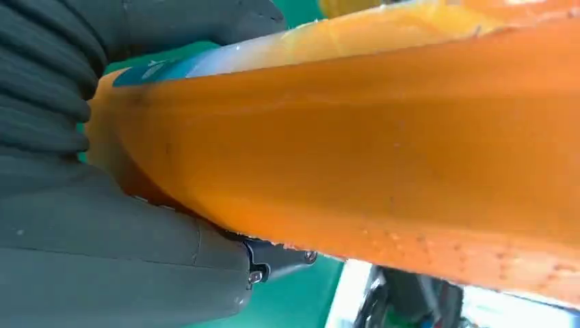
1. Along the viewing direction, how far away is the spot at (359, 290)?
0.724 meters
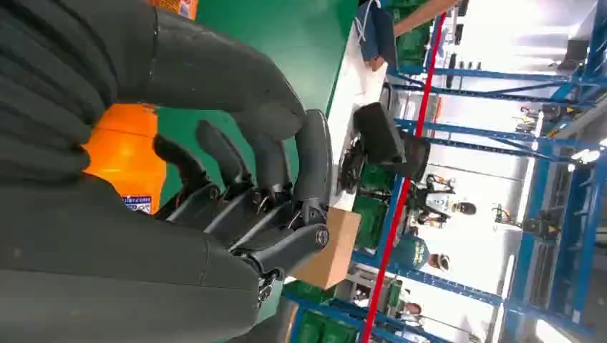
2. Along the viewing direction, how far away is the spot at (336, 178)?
1.092 meters
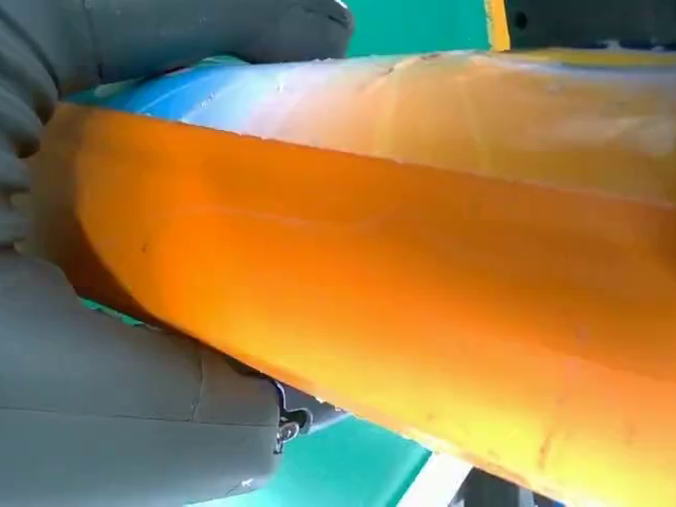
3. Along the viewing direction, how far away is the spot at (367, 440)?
0.523 meters
